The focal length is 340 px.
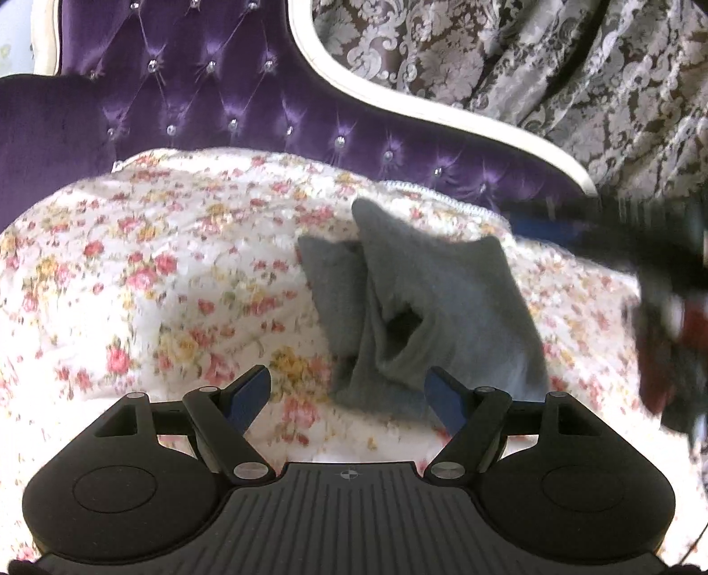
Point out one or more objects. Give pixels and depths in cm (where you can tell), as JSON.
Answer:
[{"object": "grey cloth", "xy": [423, 305]}, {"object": "floral cover", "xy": [151, 275], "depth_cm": 24.0}]

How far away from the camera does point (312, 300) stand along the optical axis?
0.904 ft

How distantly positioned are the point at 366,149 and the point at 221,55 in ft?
0.981

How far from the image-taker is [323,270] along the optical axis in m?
0.290

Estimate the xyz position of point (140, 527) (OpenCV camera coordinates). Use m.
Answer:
(-0.037, 0.042, 0.038)

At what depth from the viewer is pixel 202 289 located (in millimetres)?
248

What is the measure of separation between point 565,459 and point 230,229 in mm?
327

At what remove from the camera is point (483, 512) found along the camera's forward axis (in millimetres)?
48

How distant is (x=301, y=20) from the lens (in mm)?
427

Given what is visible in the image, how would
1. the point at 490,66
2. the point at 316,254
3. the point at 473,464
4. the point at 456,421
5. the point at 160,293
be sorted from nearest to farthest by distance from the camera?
the point at 473,464 < the point at 456,421 < the point at 160,293 < the point at 316,254 < the point at 490,66

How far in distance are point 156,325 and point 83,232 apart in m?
0.152

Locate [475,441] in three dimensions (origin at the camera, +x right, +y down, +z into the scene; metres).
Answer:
(0.029, 0.037, 0.070)

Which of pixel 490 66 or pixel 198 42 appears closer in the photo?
pixel 198 42

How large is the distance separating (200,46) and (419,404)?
1.837 ft

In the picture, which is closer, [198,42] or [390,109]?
[198,42]

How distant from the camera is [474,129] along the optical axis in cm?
54.0

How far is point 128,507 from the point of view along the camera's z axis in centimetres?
4.1

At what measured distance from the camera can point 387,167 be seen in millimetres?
563
